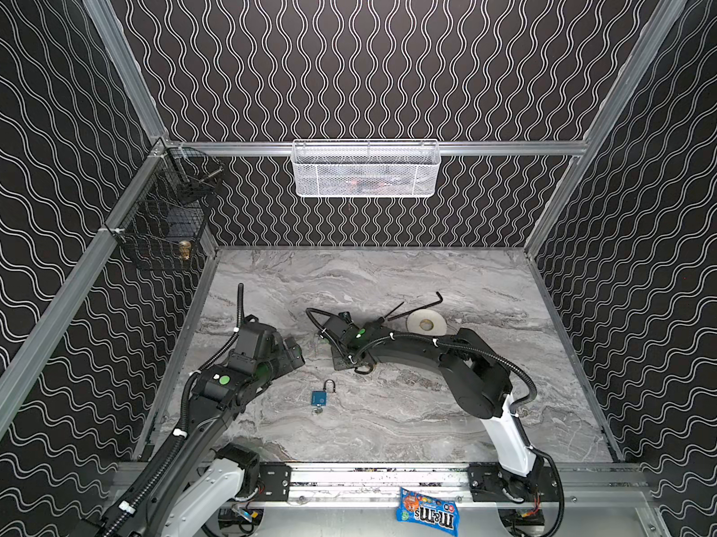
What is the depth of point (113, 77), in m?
0.770
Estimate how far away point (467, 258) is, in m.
1.202
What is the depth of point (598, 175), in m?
0.921
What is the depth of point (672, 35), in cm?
71.2
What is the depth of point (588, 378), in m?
0.963
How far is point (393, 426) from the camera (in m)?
0.839
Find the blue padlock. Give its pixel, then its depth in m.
(318, 398), 0.871 m
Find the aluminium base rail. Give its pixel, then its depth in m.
(318, 484), 0.769 m
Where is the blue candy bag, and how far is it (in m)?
(410, 504), 0.720 m
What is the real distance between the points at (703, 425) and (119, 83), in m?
1.426
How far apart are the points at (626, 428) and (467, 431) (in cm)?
38.4
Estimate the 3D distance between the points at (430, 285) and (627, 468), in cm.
66.6
